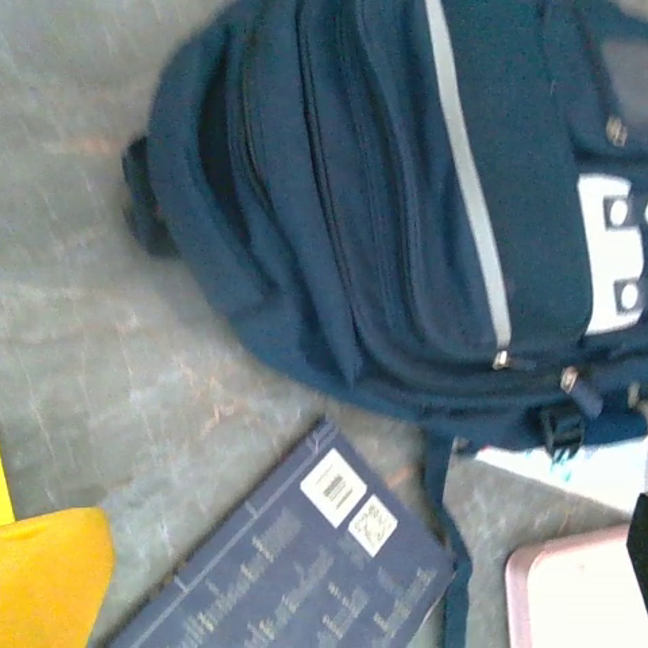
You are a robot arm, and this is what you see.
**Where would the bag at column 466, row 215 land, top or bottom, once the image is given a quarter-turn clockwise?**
bottom

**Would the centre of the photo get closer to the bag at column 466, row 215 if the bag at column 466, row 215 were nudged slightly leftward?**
yes

